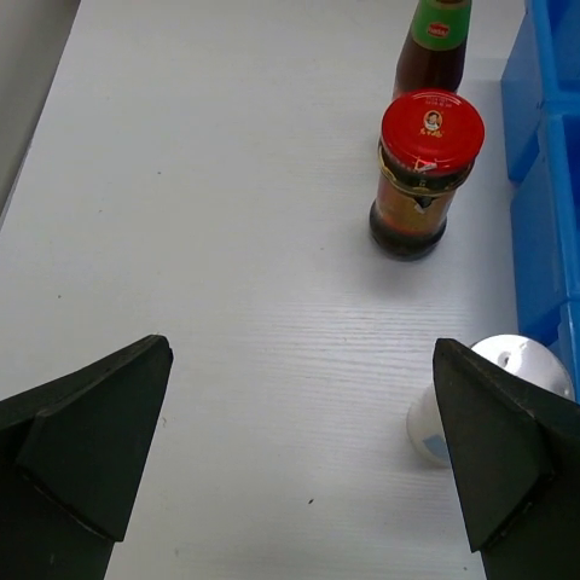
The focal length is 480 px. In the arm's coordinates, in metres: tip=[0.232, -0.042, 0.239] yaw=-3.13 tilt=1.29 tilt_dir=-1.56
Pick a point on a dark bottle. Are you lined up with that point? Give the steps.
Dark bottle: pixel (430, 63)
Going straight down, the gripper lands at: (309, 435)
Offset right in the picture ~ 0.089 m
Offset up in the picture ~ 0.250 m
Picture right, in the arm's axes = (cos(yaw), sin(yaw)) = (cos(-3.13), sin(-3.13)) = (-1.000, -0.012)
Picture up, in the arm's axes = (-sin(yaw), cos(yaw)) = (0.012, -1.000)
Move = offset right * picture right + offset up * picture up = 0.089 * (-1.000, -0.012) + 0.250 * (0.012, -1.000) = (-0.086, -0.251) m
Target = tip + move = (0.232, -0.042) + (-0.086, -0.251) = (0.146, -0.293) m
Length of the move = sqrt((-0.086)**2 + (-0.251)**2) = 0.265 m
Lined up (within 0.02 m)? 0.265 >= 0.02, so no
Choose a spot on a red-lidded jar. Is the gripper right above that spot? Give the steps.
Red-lidded jar: pixel (434, 132)
Going straight down, the gripper lands at: (309, 435)
Offset right in the picture ~ 0.080 m
Offset up in the picture ~ 0.168 m
Picture right, in the arm's axes = (cos(yaw), sin(yaw)) = (cos(-3.13), sin(-3.13)) = (-1.000, -0.012)
Picture up, in the arm's axes = (-sin(yaw), cos(yaw)) = (0.012, -1.000)
Move = offset right * picture right + offset up * picture up = 0.080 * (-1.000, -0.012) + 0.168 * (0.012, -1.000) = (-0.078, -0.169) m
Target = tip + move = (0.232, -0.042) + (-0.078, -0.169) = (0.154, -0.211) m
Length of the move = sqrt((-0.078)**2 + (-0.169)**2) = 0.186 m
Lined up (within 0.02 m)? 0.186 >= 0.02, so no
